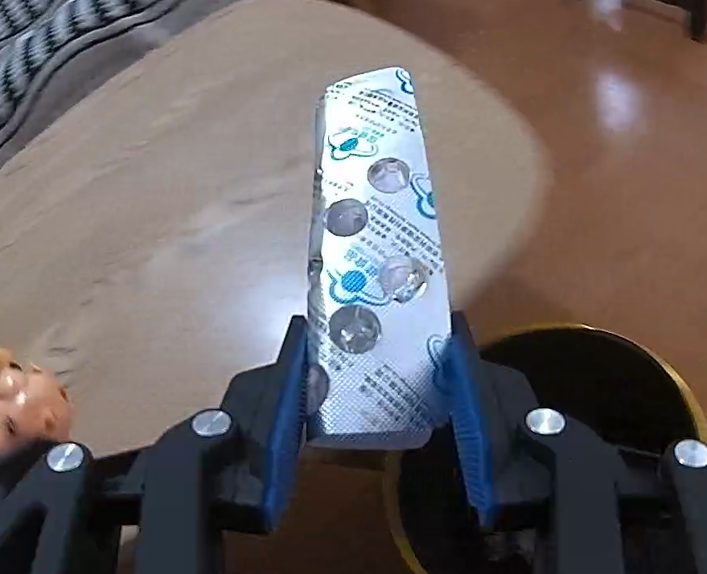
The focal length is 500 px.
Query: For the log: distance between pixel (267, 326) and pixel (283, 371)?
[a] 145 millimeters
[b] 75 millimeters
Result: [a] 145 millimeters
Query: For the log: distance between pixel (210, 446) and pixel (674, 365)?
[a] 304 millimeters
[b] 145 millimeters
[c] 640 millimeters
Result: [c] 640 millimeters
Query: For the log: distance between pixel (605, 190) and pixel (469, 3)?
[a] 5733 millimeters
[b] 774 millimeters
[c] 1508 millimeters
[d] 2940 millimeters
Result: [b] 774 millimeters
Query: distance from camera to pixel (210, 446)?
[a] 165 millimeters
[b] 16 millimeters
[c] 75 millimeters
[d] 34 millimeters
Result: [c] 75 millimeters
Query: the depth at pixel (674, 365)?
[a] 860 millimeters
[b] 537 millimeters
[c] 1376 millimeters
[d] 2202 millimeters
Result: [b] 537 millimeters
